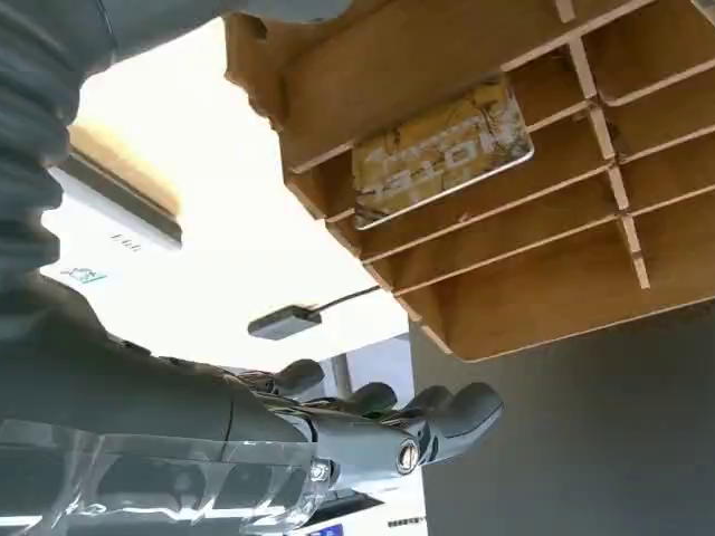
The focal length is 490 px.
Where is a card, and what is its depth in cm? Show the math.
Location: (444, 151)
Endpoints: (353, 186), (521, 114)
Span in the image = sqrt((521 - 353)^2 + (186 - 114)^2) = 183 px
Physical span: about 5.4 cm
Distance from the camera = focal length * physical span / span in the image = 490 * 5.4 / 183 = 14.5 cm
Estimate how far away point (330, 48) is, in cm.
18.3
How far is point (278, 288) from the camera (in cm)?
47.5
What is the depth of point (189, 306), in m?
0.479
